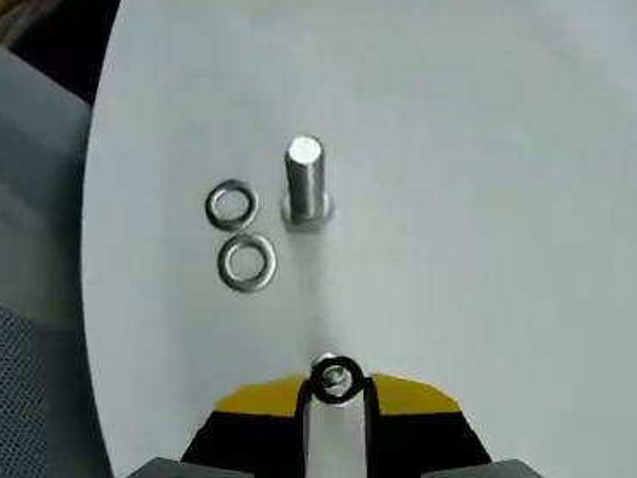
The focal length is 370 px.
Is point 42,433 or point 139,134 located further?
point 139,134

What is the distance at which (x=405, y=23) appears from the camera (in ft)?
1.028

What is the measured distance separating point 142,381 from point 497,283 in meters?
0.232

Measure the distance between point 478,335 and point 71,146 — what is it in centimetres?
34.2

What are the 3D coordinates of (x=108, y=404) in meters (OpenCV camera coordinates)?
(-0.131, 0.105, 0.185)

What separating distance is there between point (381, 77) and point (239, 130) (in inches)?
4.98

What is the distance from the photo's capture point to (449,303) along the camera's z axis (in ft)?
0.701

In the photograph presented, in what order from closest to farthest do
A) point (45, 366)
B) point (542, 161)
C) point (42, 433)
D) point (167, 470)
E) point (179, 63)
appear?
point (167, 470), point (42, 433), point (45, 366), point (542, 161), point (179, 63)

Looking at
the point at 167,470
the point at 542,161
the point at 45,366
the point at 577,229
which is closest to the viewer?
the point at 167,470

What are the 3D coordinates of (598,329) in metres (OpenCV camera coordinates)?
(0.203, 0.070, 0.205)

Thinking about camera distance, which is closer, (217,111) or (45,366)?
(45,366)

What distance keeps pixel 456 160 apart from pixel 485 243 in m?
0.066

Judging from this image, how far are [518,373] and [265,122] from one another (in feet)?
0.815

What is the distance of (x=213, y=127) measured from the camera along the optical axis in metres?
0.260

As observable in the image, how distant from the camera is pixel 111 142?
25.6 cm

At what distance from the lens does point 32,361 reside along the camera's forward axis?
0.569 feet

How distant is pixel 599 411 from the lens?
0.183m

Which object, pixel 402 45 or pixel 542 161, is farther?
pixel 402 45

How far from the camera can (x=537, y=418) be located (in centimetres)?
18.5

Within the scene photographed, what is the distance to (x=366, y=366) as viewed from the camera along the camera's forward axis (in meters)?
0.200

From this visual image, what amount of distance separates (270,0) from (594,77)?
37.9cm

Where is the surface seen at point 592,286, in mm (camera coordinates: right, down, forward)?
(204, 39, 217)

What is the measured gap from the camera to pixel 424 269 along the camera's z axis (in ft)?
0.728
